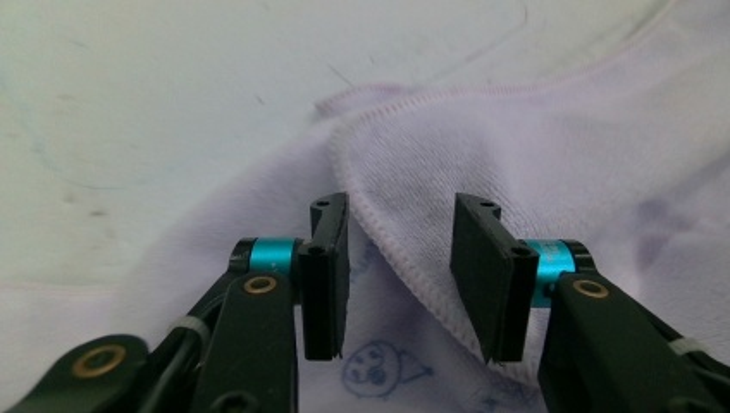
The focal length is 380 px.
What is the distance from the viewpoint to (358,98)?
18.6 cm

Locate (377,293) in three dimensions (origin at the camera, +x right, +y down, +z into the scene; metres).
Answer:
(0.004, 0.030, 0.129)

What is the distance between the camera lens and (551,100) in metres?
0.20

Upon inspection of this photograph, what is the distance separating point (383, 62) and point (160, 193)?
128mm

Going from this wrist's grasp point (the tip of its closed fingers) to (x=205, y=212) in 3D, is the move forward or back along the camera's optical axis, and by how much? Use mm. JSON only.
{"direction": "forward", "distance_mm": 30}

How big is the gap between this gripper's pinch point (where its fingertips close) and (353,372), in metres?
0.05

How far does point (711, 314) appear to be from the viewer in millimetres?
147

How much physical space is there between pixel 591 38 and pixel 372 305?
0.22 metres

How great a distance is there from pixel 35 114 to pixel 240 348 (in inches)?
7.01

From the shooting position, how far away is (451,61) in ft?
0.69

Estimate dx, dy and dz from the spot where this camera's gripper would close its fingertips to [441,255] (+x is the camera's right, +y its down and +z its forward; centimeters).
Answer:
(1.6, 0.9, 1.3)

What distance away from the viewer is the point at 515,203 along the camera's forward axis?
0.15 m

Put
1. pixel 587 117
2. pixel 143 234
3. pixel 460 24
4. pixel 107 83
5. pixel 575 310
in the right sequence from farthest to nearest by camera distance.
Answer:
pixel 460 24
pixel 587 117
pixel 107 83
pixel 143 234
pixel 575 310

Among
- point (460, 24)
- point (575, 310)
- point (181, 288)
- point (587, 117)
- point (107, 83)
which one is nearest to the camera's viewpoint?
point (575, 310)

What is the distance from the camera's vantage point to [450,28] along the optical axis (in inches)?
8.73

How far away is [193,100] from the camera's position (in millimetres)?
176

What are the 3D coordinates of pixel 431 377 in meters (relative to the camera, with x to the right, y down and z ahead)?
(0.020, 0.053, 0.115)

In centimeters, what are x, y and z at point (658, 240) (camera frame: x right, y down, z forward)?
(13.4, 1.5, 16.9)

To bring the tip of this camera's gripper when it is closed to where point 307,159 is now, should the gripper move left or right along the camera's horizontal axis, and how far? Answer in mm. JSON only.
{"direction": "left", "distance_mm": 33}

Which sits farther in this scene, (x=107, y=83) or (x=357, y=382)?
(x=107, y=83)

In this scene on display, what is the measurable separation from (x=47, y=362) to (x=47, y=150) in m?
0.09

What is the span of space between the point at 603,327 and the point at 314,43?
0.19 m

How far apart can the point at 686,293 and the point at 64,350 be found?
23.7 cm

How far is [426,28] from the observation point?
21.9cm

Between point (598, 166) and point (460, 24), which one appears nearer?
point (598, 166)

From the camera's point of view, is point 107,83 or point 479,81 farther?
point 479,81

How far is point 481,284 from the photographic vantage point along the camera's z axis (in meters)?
0.09
